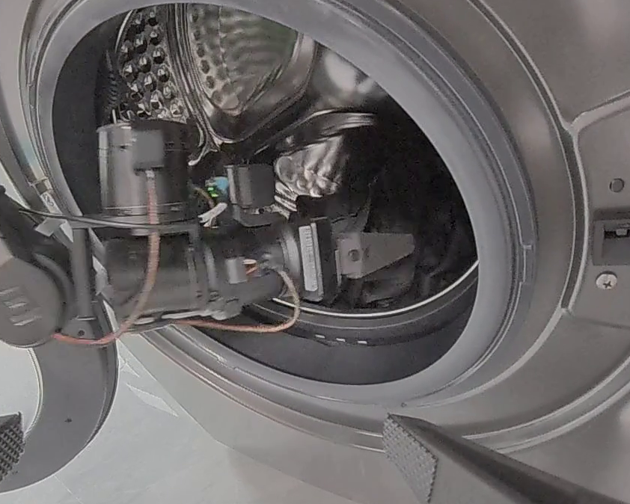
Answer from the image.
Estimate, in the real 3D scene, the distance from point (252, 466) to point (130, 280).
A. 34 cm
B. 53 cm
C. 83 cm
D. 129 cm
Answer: B
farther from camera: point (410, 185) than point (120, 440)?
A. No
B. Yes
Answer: A
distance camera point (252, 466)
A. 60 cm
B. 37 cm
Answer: A
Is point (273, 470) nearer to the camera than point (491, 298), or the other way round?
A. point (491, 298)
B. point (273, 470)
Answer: A
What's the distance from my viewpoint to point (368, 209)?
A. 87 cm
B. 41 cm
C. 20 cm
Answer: B
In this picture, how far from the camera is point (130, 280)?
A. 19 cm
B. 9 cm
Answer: A
